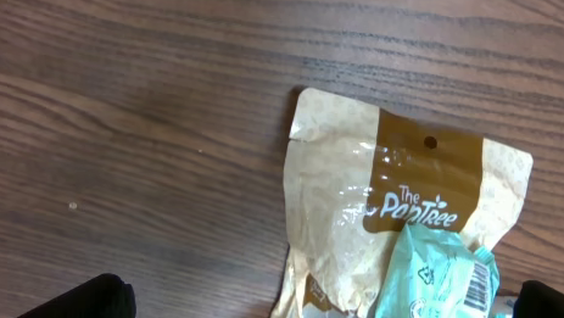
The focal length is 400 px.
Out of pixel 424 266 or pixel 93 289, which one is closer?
pixel 93 289

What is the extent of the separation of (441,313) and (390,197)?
0.219ft

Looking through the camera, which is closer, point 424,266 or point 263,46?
point 424,266

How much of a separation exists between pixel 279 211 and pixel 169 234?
0.06 m

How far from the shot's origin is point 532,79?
0.725 feet

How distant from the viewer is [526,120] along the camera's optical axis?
22.6 centimetres

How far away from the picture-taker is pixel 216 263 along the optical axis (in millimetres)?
239

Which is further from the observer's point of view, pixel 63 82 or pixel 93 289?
pixel 63 82

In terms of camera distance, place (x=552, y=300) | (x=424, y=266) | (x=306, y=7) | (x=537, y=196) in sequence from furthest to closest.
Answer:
(x=537, y=196)
(x=306, y=7)
(x=424, y=266)
(x=552, y=300)

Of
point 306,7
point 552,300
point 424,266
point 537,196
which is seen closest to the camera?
point 552,300

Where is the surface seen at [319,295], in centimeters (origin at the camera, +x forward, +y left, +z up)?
(22.0, -2.2, -7.6)

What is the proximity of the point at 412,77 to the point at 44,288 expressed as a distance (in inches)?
9.53

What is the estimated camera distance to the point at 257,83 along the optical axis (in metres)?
0.22

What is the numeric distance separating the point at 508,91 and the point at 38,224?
0.914ft

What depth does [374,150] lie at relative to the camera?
197mm

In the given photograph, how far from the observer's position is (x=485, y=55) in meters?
0.22

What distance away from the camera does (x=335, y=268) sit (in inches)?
7.74

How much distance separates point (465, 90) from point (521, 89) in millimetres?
36

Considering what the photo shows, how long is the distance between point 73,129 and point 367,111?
0.508 feet

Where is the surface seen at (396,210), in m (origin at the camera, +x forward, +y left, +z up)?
(0.197, -0.059, -0.026)

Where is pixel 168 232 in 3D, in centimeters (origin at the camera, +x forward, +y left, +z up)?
(23.4, 6.4, -4.2)

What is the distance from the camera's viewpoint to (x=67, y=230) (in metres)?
0.23

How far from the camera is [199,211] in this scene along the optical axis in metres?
0.23
